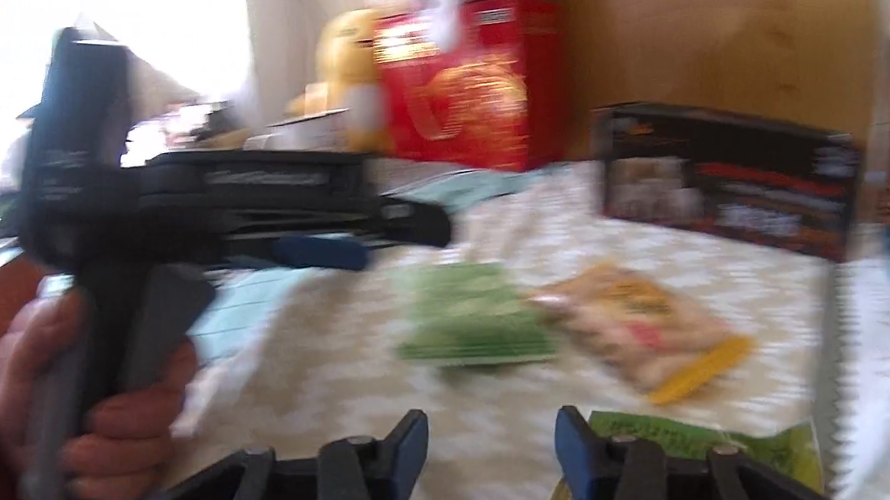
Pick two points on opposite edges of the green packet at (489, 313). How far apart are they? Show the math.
Actual size ≈ 5.4 cm
Edge pixels: (408, 315), (535, 312)
Size in the image = √((535 - 408)² + (315 - 312)²) = 127 px
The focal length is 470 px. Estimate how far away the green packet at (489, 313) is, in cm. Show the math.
Distance = focal length · actual size / size in the image = 470 · 5.4 / 127 = 20.0 cm
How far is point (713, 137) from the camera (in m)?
0.27
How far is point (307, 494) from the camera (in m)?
0.08
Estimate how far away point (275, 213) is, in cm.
12.3
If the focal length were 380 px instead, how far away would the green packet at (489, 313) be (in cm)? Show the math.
Distance = focal length · actual size / size in the image = 380 · 5.4 / 127 = 16.2 cm
